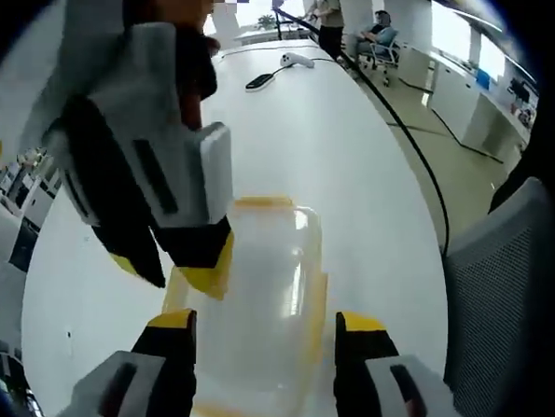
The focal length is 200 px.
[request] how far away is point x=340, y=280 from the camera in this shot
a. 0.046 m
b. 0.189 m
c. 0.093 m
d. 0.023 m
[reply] b.
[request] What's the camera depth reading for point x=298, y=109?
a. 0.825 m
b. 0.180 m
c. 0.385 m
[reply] c.
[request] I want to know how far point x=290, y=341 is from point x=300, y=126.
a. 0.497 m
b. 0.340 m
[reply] b.
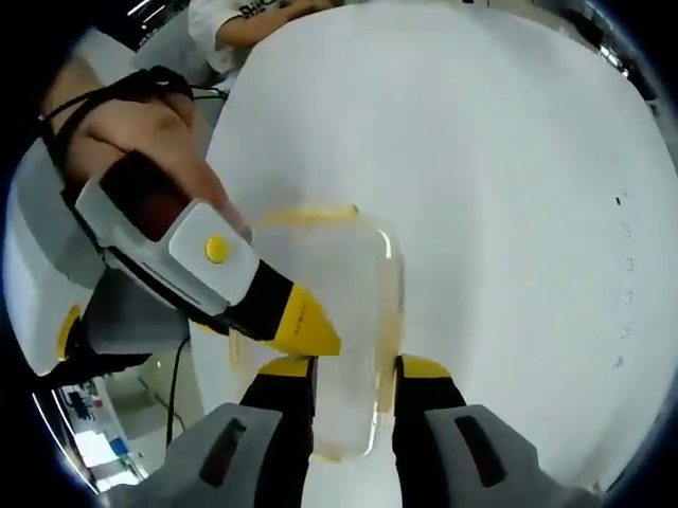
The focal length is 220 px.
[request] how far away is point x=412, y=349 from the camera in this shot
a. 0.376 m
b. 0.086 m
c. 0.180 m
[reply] c.
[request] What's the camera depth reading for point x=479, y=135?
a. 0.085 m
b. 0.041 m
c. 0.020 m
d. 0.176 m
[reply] d.
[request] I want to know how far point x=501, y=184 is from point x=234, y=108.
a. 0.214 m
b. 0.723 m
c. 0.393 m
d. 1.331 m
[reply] c.
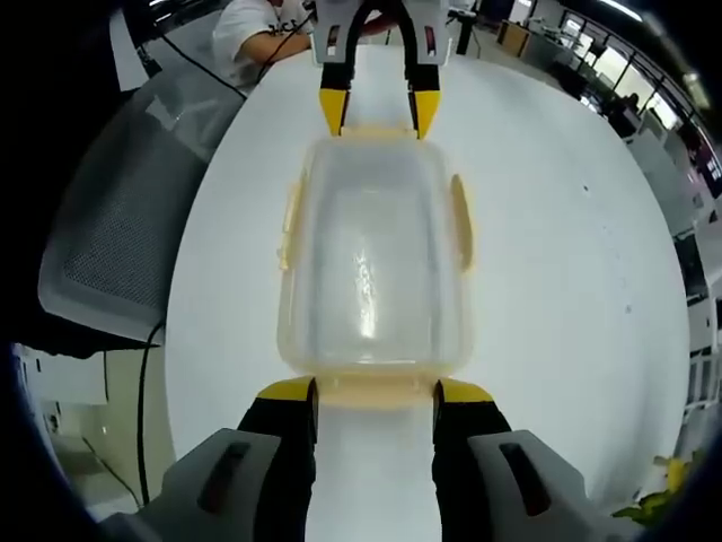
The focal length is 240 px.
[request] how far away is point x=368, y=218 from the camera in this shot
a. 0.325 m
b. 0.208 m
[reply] b.
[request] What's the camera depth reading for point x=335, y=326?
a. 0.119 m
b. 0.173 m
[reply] b.
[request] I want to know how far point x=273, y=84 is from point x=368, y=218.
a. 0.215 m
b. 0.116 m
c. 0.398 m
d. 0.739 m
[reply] c.
